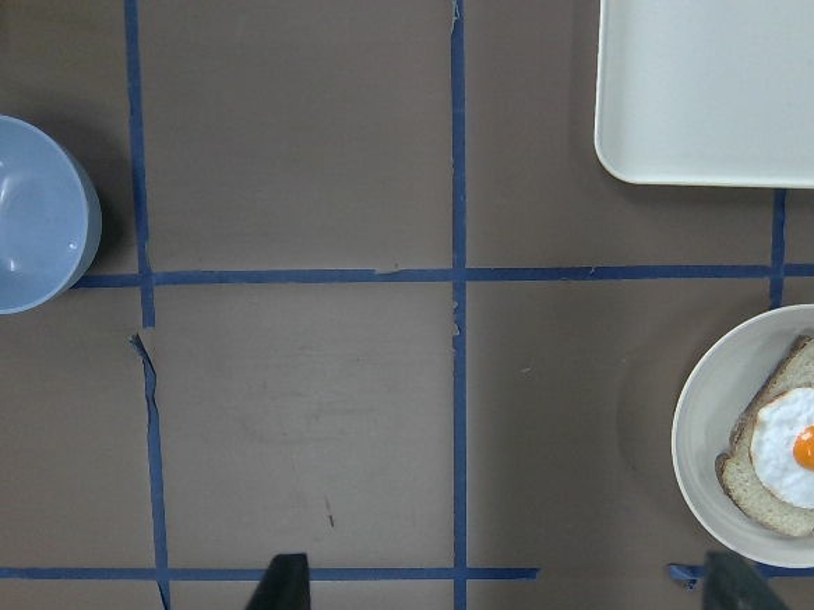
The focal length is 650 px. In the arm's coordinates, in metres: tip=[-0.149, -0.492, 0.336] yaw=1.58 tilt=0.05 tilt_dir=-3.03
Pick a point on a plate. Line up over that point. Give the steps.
Plate: at (698, 447)
Going straight down, the gripper lands at: (472, 384)
Error right in the picture ≈ 0.173 m
Error up in the picture ≈ -0.050 m
Picture right, in the arm's axes = (cos(yaw), sin(yaw)) = (cos(1.58), sin(1.58)) = (-0.009, 1.000)
Picture up, in the arm's axes = (-sin(yaw), cos(yaw)) = (-1.000, -0.009)
Move = error right * picture right + error up * picture up = 0.173 * (-0.009, 1.000) + (-0.050) * (-1.000, -0.009) = (0.048, 0.173) m
Target = tip + move = (-0.149, -0.492) + (0.048, 0.173) = (-0.101, -0.319) m
Distance to move = sqrt(0.048^2 + 0.173^2) = 0.180 m
Lined up before the move (within 0.02 m)? 0.180 >= 0.02, so no
